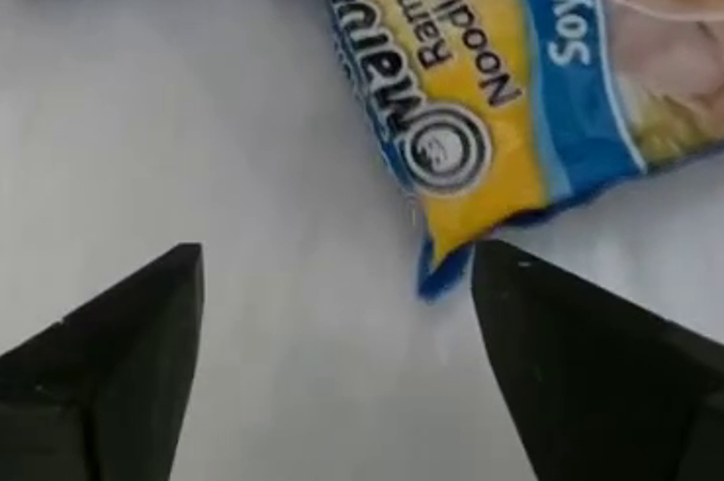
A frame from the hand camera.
State the lateral offset of the packet at [588, 28] with respect to the gripper tips. Use a full sentence.
Answer:
For the fingers to line up with the packet at [588, 28], the hand should shift 2.6 in to the right.
how far ahead of the gripper tips is the packet at [588, 28] along its axis
Use a full sentence.
Answer:
The packet at [588, 28] lies ahead of the gripper tips, along the gripper axis, by 2.3 in.
In the end effector frame, what up/down move lines me up with the packet at [588, 28]? Use a full sentence.
Answer:
In the gripper's frame, the packet at [588, 28] sits relative to its pointing line, up or down, at 1.2 in up.
